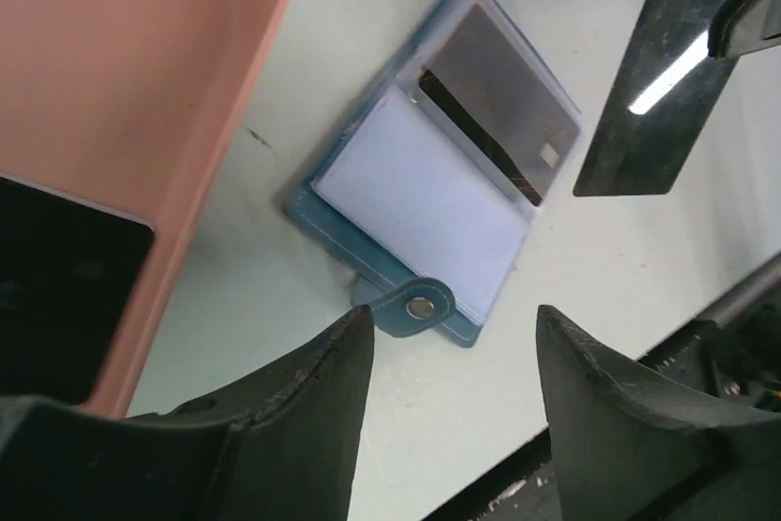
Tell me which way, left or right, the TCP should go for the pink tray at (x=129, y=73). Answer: Left.
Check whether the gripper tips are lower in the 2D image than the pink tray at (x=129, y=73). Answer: Yes.
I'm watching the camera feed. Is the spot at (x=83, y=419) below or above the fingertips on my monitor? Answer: Below.
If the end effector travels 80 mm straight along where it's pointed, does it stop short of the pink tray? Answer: No.
